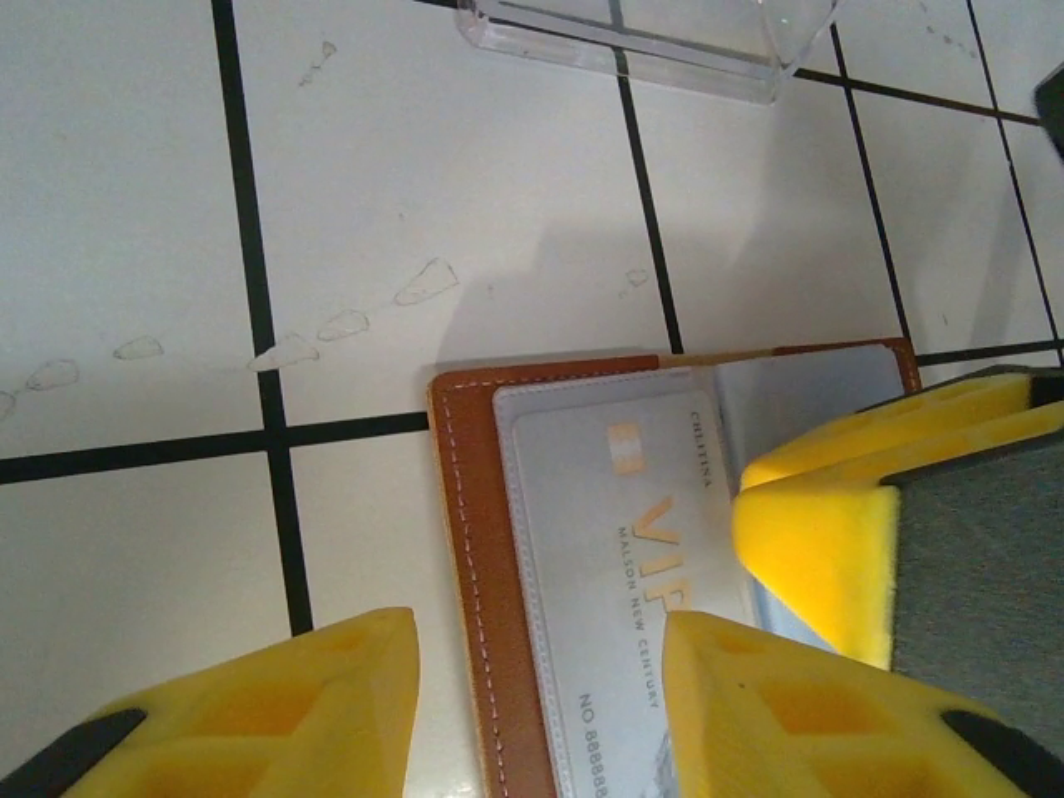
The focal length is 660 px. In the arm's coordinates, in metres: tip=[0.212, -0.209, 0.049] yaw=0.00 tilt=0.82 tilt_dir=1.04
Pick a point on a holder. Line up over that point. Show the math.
Holder: pixel (471, 566)
Where the gripper would land: (434, 616)
Offset right in the image ≈ 0.006 m
Offset up in the image ≈ 0.010 m
Image right, in the arm's axes = (cos(yaw), sin(yaw)) = (cos(0.00), sin(0.00)) = (1.000, 0.000)
Image up, in the arm's axes = (-sin(yaw), cos(yaw)) = (0.000, 1.000)
Move = offset right × image right + offset up × image up = 0.006 × (1.000, 0.000) + 0.010 × (0.000, 1.000) = (0.006, 0.010) m
New position = tip + move = (0.212, -0.209) + (0.006, 0.010) = (0.218, -0.199) m
Length of the move = √(0.006² + 0.010²) = 0.012 m
Lined up already (within 0.02 m)? 0.012 < 0.02, so yes
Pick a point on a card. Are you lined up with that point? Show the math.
Card: pixel (607, 549)
Where the gripper would land: (434, 616)
Offset right in the image ≈ 0.037 m
Offset up in the image ≈ 0.013 m
Image right, in the arm's axes = (cos(yaw), sin(yaw)) = (cos(0.00), sin(0.00)) = (1.000, 0.000)
Image up, in the arm's axes = (-sin(yaw), cos(yaw)) = (0.000, 1.000)
Move = offset right × image right + offset up × image up = 0.037 × (1.000, 0.000) + 0.013 × (0.000, 1.000) = (0.037, 0.013) m
New position = tip + move = (0.212, -0.209) + (0.037, 0.013) = (0.249, -0.196) m
Length of the move = √(0.037² + 0.013²) = 0.039 m
Lined up (within 0.02 m)? 0.039 ≥ 0.02, so no
